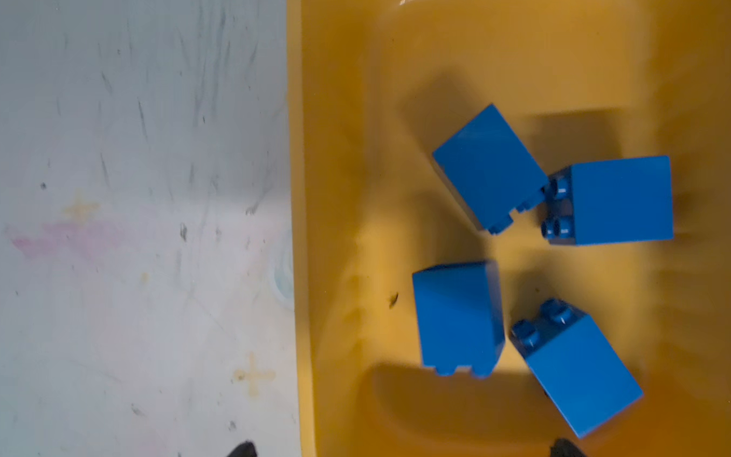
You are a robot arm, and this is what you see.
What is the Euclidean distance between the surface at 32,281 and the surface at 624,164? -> 32.1 centimetres.
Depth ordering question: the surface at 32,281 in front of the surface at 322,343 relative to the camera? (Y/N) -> N.
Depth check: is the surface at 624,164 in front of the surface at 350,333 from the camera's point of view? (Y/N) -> Y.
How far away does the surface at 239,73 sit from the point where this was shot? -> 21.1 centimetres.
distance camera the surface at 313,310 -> 13.3 centimetres.
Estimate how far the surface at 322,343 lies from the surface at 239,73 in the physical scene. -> 14.9 centimetres.
